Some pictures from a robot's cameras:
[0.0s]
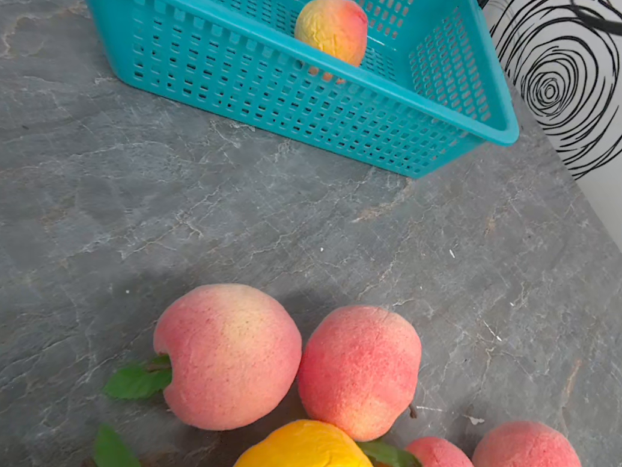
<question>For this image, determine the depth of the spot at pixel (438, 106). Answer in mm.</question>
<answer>304</answer>
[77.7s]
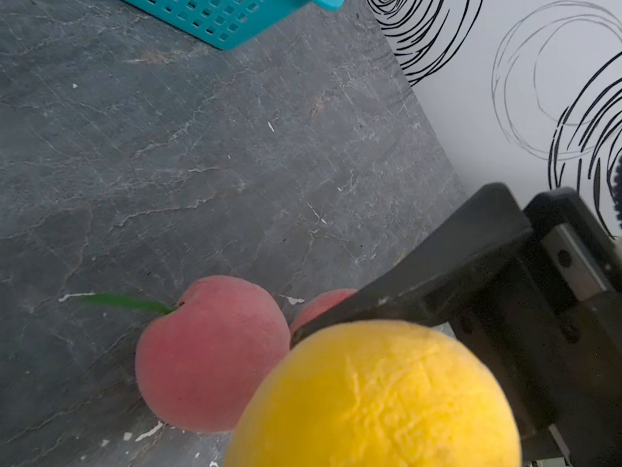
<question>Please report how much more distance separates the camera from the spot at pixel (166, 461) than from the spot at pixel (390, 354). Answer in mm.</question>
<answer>134</answer>
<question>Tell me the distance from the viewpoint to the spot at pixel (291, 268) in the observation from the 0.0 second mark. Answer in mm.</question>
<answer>315</answer>
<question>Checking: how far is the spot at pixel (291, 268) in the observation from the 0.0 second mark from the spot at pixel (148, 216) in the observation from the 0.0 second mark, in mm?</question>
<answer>101</answer>
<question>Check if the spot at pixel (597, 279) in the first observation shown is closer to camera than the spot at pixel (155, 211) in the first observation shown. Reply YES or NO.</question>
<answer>NO</answer>
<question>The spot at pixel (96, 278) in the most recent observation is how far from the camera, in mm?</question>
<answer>236</answer>
